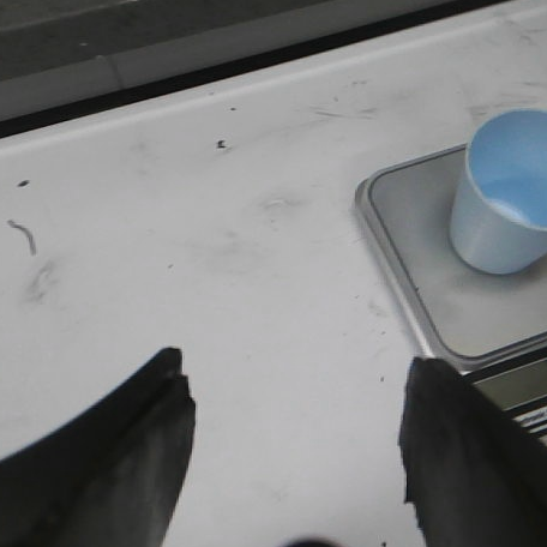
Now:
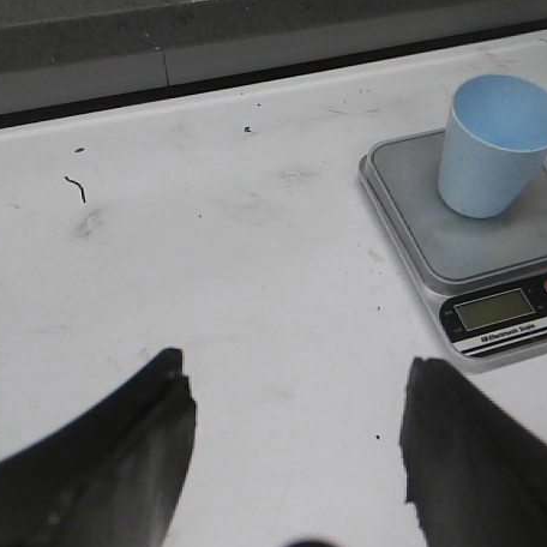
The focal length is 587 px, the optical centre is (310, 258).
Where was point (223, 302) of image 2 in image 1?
[200, 382]
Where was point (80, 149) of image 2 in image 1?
[24, 182]
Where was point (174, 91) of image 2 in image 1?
[132, 95]
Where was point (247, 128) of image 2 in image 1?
[221, 143]
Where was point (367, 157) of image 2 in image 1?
[364, 188]
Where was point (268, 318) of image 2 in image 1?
[252, 400]
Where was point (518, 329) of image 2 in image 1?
[546, 412]
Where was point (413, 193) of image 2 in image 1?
[419, 241]
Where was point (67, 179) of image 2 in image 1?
[12, 224]
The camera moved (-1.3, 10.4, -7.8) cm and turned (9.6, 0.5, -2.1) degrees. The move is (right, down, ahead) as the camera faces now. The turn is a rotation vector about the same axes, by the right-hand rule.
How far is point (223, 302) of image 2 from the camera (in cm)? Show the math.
Same point in image 1: (200, 382)
Lens distortion: small
Without the rotation = (200, 382) rotated by (-9.6, -0.5, 2.1) degrees = (182, 485)
Parallax in y = 485 - 302 = 183 px
Pixels from centre = 485 - 258 = 227 px
Depth = (focal length · move down - pixels from centre · move ahead) / parallax = (587 · 10.4 - 227 · (-7.8)) / 183 = (6104.8 - (-1770.6)) / 183 = 7875.4 / 183 = 43.0 cm
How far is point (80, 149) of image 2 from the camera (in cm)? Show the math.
Same point in image 1: (24, 182)
Lens distortion: small
Without the rotation = (24, 182) rotated by (-9.6, -0.5, 2.1) degrees = (21, 270)
Parallax in y = 270 - 149 = 121 px
Pixels from centre = 270 - 258 = 12 px
Depth = (focal length · move down - pixels from centre · move ahead) / parallax = (587 · 10.4 - 12 · (-7.8)) / 121 = (6104.8 - (-93.6)) / 121 = 6198.4 / 121 = 51.2 cm
